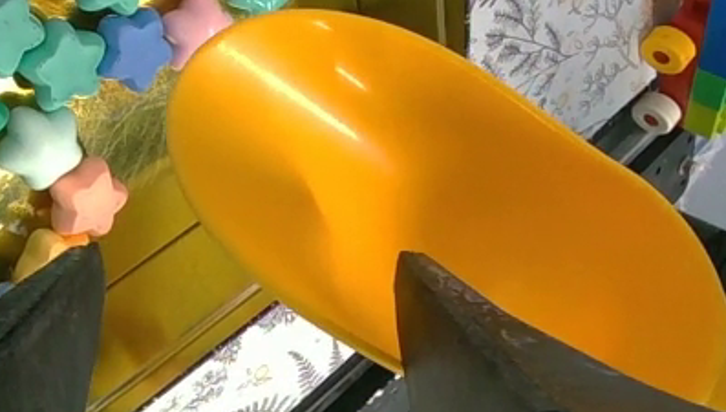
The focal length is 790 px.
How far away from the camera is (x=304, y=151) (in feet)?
0.58

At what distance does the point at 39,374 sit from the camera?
10.2cm

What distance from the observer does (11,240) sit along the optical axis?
0.22 meters

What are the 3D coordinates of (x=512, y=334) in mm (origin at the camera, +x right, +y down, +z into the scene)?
(19, 16, 105)

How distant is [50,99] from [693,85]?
415 millimetres

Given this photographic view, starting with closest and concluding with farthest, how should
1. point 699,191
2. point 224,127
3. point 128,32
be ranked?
point 224,127 < point 128,32 < point 699,191

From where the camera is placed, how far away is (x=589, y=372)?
0.09m

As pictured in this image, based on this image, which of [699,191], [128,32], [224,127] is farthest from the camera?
[699,191]

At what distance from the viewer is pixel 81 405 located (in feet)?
0.42

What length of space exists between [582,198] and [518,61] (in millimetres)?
218

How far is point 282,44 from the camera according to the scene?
7.08 inches

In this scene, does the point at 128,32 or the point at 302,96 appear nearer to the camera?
the point at 302,96

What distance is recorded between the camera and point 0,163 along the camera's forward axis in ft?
0.65

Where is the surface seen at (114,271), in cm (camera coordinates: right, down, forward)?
(-8.1, 2.1, 24.8)

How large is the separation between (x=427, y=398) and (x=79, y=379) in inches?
2.22

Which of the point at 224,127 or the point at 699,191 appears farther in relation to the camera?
the point at 699,191

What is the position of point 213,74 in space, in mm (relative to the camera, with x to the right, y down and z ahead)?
(-34, -30, 173)

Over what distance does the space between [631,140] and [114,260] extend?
39.5 cm

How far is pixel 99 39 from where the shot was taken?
20.1 centimetres

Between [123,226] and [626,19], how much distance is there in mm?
325

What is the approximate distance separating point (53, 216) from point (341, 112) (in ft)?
0.30

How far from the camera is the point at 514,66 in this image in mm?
391
